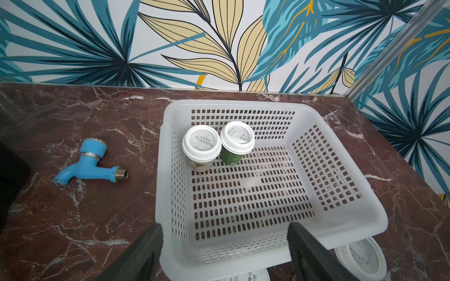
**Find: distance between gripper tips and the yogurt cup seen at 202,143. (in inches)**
8.3 in

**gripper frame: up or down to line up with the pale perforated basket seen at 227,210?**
Down

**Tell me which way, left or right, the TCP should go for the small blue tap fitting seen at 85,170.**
Left

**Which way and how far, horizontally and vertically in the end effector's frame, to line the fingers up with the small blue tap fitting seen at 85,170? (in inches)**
9.7 in left and 3.2 in down

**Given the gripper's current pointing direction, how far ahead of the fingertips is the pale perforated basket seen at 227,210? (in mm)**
151 mm

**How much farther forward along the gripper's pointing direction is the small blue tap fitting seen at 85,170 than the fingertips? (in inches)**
6.4 in

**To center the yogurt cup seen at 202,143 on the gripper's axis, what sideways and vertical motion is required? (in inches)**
1.6 in left and 2.1 in down

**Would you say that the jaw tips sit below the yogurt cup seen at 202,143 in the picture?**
Yes

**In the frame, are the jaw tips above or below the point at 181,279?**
Above

